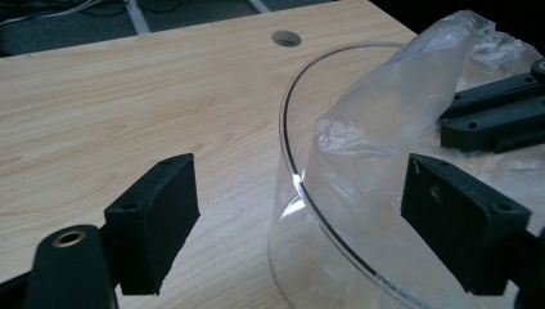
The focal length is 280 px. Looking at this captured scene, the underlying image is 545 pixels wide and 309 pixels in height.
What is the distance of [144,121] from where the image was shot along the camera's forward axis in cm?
32.2

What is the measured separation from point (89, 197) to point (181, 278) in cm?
11.9

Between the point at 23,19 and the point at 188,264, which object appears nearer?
the point at 188,264

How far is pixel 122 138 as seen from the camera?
0.996 feet

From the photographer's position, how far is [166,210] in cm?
7.9

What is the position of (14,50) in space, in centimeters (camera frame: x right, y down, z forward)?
(-121.3, -48.8, 130.5)

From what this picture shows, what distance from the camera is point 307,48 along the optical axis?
17.87 inches

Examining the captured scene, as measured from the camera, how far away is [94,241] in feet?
0.204

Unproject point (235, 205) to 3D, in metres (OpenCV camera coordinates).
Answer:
(-0.036, 0.049, 0.273)

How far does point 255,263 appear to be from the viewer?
242 mm

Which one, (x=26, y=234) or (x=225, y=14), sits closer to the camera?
(x=26, y=234)

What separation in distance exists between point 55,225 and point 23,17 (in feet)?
6.021

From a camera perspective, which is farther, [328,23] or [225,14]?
[225,14]

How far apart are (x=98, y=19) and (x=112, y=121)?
1.635 metres

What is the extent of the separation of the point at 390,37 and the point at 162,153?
44.5 cm

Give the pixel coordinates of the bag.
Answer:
(386, 129)

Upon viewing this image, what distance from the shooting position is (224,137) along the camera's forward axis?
32.2 centimetres

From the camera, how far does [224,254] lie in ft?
0.800
